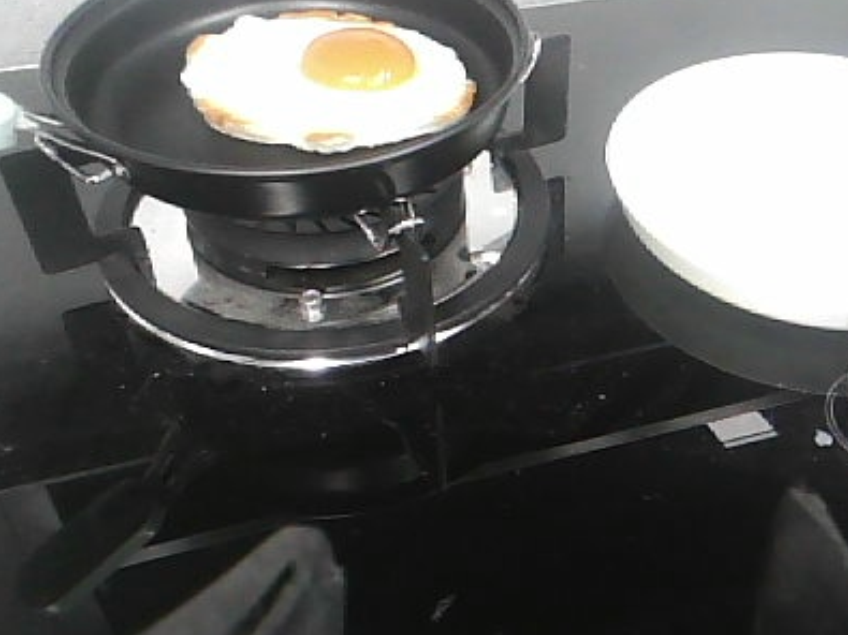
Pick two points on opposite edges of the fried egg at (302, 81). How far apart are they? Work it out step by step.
True size: about 10.3 cm
Edges: (183, 81), (473, 81)
Size in the image = 473 - 183 = 290 px
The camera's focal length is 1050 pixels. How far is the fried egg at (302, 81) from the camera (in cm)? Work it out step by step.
Depth = focal length * true size / size in the image = 1050 * 10.3 / 290 = 37.3 cm
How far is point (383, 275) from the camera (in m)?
0.394
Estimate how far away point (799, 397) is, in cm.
36.8
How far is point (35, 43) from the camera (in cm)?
54.8
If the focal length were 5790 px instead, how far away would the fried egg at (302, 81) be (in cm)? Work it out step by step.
Depth = focal length * true size / size in the image = 5790 * 10.3 / 290 = 205.6 cm
